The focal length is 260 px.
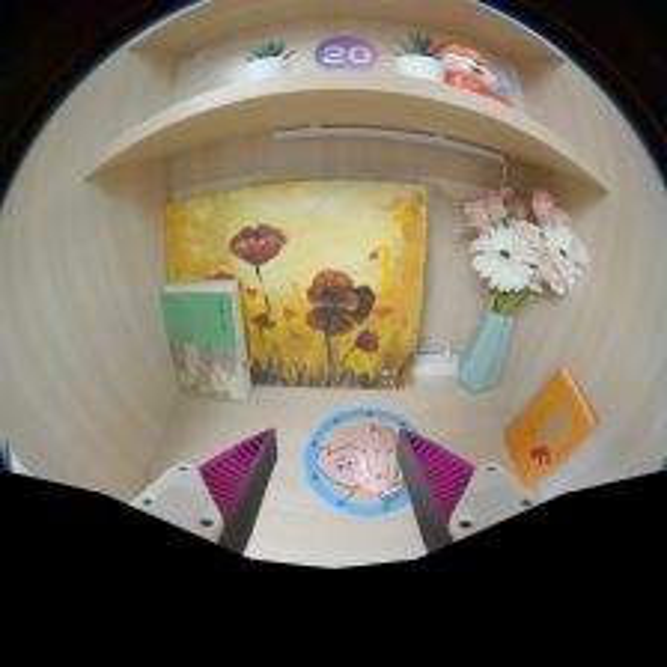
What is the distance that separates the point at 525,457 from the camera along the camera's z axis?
331 millimetres

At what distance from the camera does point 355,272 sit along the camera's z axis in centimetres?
43.2

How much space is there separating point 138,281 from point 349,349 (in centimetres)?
42.2

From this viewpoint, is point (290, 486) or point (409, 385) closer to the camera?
point (290, 486)

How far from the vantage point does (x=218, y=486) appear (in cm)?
8.6

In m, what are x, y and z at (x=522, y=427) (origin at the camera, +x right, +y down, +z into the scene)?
(0.351, 0.176, 0.364)

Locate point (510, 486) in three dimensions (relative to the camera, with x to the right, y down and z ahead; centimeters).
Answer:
(7.0, 6.1, 7.0)

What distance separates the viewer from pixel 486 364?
0.445m

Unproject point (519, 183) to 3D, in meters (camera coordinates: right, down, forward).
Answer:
(0.378, -0.305, 0.355)

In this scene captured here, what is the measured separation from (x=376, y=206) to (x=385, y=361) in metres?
0.287

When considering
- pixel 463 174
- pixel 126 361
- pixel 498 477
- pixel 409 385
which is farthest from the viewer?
pixel 409 385

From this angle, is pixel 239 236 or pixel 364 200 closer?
pixel 364 200

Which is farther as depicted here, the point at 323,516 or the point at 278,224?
the point at 278,224

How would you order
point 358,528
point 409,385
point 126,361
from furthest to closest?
point 409,385 > point 126,361 > point 358,528

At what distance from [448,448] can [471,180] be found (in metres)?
0.508

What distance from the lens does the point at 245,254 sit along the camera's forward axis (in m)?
0.431

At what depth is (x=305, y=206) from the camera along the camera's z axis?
39.1 centimetres

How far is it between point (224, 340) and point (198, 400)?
0.174 meters

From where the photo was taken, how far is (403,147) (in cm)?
36.2

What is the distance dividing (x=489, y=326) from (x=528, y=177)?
337 mm

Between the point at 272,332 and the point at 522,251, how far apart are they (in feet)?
1.508

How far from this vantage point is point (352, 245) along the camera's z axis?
0.413m

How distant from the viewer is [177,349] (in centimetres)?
47.2
